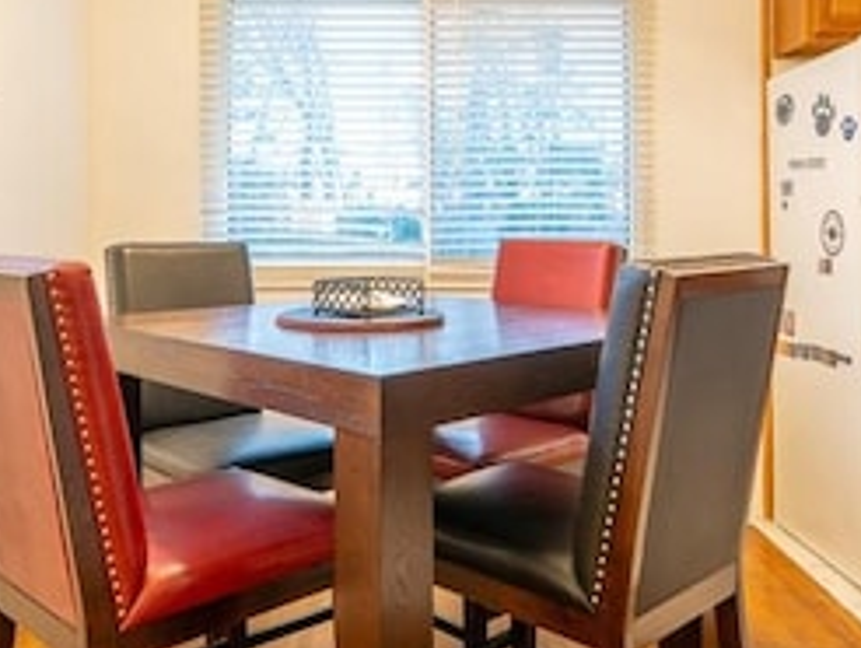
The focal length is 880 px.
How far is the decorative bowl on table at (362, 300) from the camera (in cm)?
196.2
